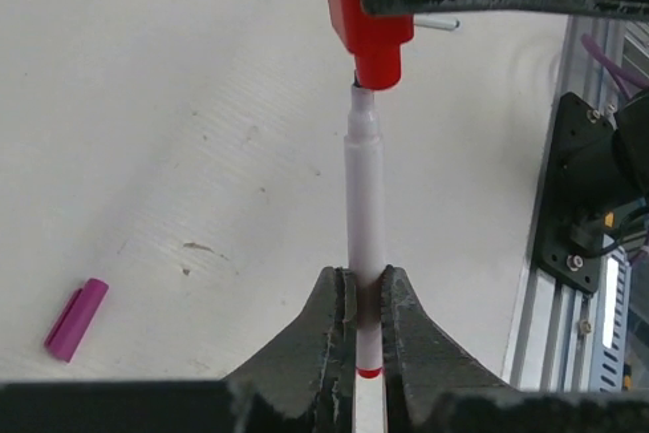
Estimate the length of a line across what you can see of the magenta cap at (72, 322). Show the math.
True size ≈ 4.0 cm
Edge pixels: (55, 355), (95, 279)
Size in the image = √((95 − 55)² + (355 − 279)²) = 86 px
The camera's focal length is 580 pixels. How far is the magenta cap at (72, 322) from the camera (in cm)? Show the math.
Depth = focal length × true size ÷ size in the image = 580 × 4.0 ÷ 86 = 27.0 cm
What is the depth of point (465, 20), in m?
0.527
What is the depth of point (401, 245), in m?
0.409
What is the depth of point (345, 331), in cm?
11.2
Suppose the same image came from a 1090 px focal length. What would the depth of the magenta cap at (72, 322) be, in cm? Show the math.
Depth = focal length × true size ÷ size in the image = 1090 × 4.0 ÷ 86 = 50.7 cm
